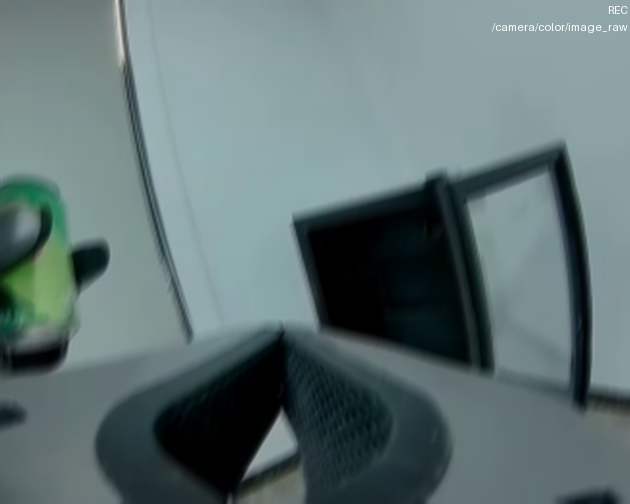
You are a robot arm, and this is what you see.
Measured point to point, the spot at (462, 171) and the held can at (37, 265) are 128.8 cm apart.
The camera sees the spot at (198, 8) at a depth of 91.6 cm.
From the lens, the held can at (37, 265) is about 14.3 cm away.
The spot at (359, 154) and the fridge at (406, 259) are 65.3 cm apart.
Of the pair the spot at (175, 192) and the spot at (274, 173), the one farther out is the spot at (274, 173).
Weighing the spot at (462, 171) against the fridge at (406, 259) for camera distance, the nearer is the fridge at (406, 259).
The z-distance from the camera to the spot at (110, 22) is 87.6 cm.
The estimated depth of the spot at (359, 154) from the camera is 130.8 cm.
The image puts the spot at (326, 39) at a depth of 123.3 cm.
